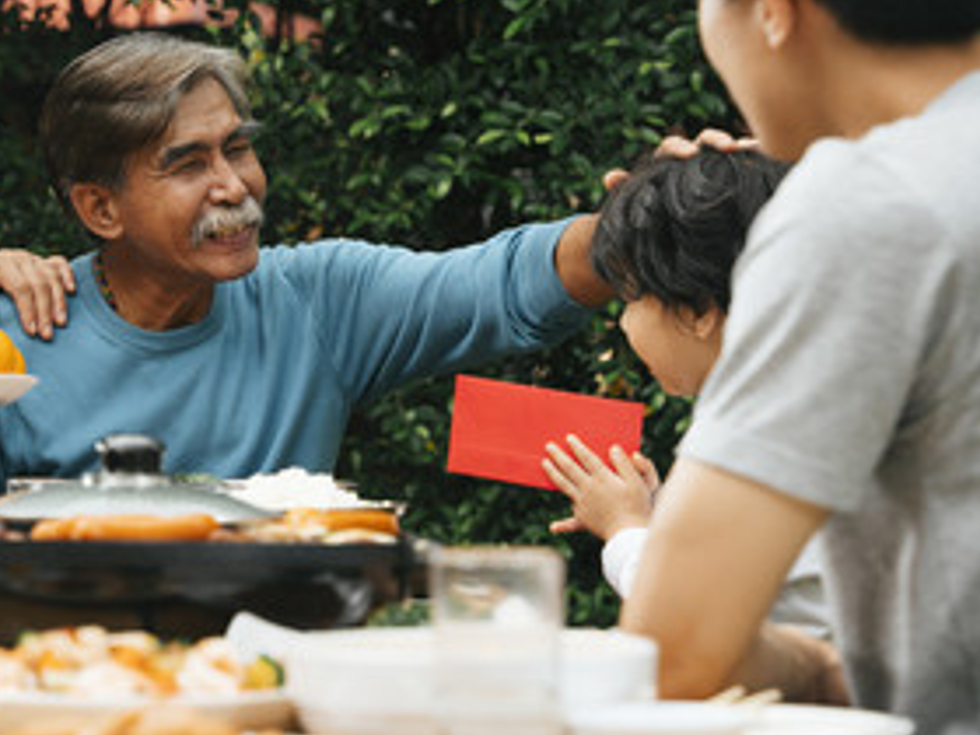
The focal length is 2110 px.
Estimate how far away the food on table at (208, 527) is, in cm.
181.8
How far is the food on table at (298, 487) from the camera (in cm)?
246.9
